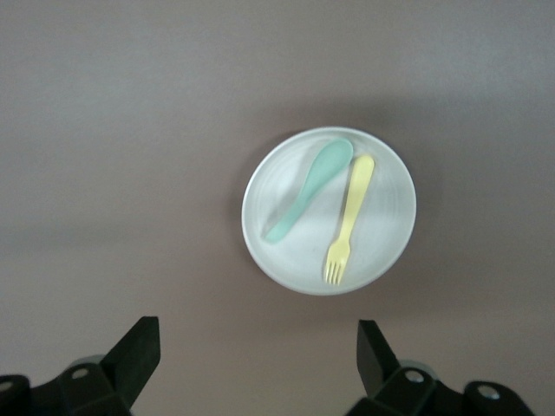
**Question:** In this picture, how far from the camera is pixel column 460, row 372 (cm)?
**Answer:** Maybe 48.4 centimeters.

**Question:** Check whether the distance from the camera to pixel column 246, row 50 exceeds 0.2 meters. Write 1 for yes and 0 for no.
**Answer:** 1

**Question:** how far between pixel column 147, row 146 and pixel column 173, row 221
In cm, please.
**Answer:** They're about 8.9 centimeters apart.

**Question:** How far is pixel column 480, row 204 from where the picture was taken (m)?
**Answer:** I'd say 0.410 meters.

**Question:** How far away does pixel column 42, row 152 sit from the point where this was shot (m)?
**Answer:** 0.363 meters.

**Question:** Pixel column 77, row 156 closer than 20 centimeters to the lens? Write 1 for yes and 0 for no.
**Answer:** 0

